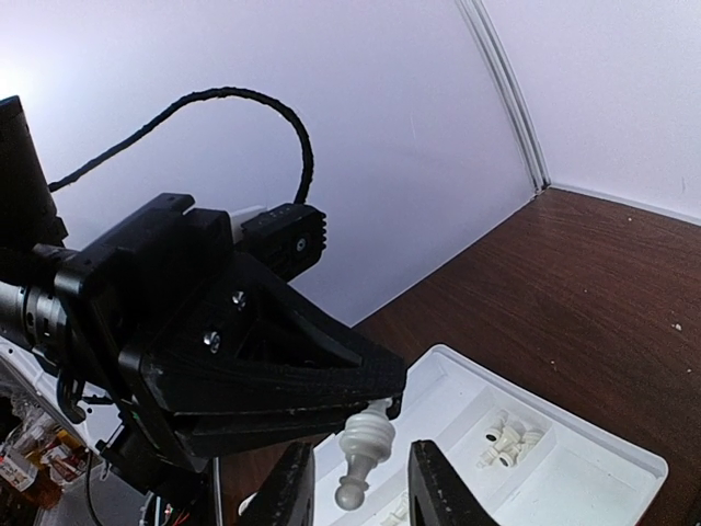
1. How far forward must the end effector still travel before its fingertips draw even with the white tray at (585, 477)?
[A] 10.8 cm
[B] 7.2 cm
[B] 7.2 cm
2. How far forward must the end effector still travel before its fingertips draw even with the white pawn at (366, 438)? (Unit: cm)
0.8 cm.
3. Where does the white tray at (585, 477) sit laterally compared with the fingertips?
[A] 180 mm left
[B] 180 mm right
[B] 180 mm right
